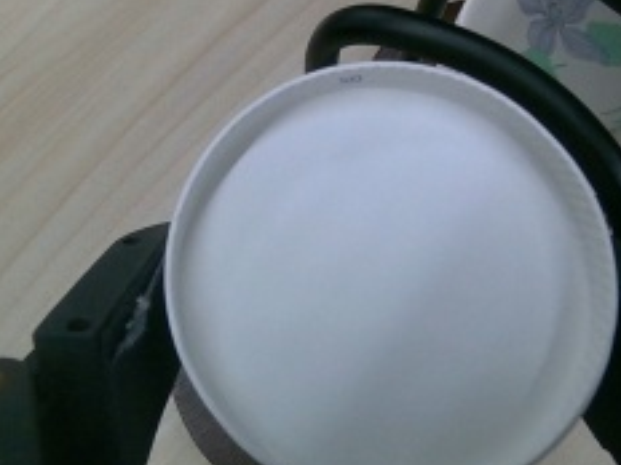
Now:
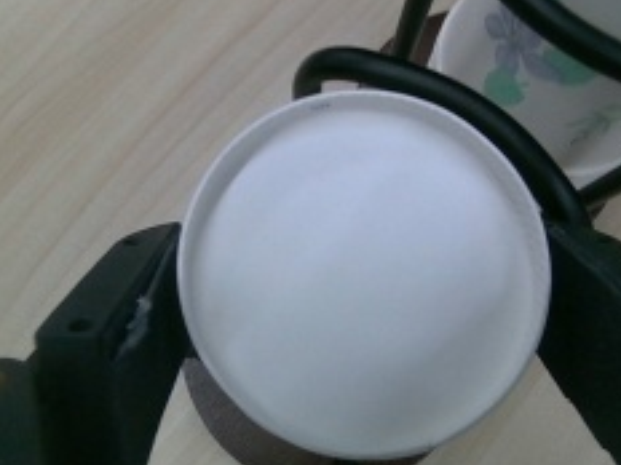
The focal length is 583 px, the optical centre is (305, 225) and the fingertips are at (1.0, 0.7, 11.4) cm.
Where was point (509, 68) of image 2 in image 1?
[544, 47]
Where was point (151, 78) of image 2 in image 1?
[143, 61]
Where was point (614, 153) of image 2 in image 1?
out of view
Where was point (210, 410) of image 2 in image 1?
[197, 422]
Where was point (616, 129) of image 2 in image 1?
out of view
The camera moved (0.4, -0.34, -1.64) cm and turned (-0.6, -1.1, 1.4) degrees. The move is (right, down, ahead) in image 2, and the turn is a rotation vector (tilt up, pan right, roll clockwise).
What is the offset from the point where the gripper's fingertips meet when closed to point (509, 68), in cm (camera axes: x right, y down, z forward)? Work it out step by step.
In image 1: (544, 47)
Lens distortion: small
Without the rotation = (544, 47) rotated by (0.6, 1.1, -1.4) degrees = (553, 33)
Shift in x = 553 − 509 = 44 px
Pixels from centre = 553 − 305 = 248 px
Depth = (focal length × move right − pixels from centre × move ahead) / shift = (583 × 0.4 − 248 × (-1.64)) / 44 = (233.2 − (-406.72)) / 44 = 639.92 / 44 = 14.5 cm
Right of the camera = (x − centre x) × depth / focal length = (509 − 305) × 14.5 / 583 = 5.1 cm
Down from the camera = (y − centre y) × depth / focal length = (68 − 225) × 14.5 / 583 = -3.9 cm
Offset = (right, down, depth) − fingertips = (5.1, -3.9, 14.5) − (1.0, 0.7, 11.4) = (4.1, -4.6, 3.1) cm
Is that point where the fingertips would close? no
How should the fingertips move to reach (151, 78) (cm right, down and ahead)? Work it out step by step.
In image 1: (143, 61)
Lens distortion: small
Without the rotation = (143, 61) rotated by (0.6, 1.1, -1.4) degrees = (151, 59)
Shift in y = 59 − 78 = -19 px
Pixels from centre = 59 − 225 = -166 px
Depth = (focal length × move down − pixels from centre × move ahead) / shift = (583 × (-0.34) − (-166) × (-1.64)) / (-19) = (-198.22 − 272.24) / (-19) = -470.46 / (-19) = 24.8 cm
Right of the camera = (x − centre x) × depth / focal length = (151 − 305) × 24.8 / 583 = -6.6 cm
Down from the camera = (y − centre y) × depth / focal length = (78 − 225) × 24.8 / 583 = -6.3 cm
Offset = (right, down, depth) − fingertips = (-6.6, -6.3, 24.8) − (1.0, 0.7, 11.4) = (-7.6, -7.0, 13.4) cm
Is that point where the fingertips would close? no
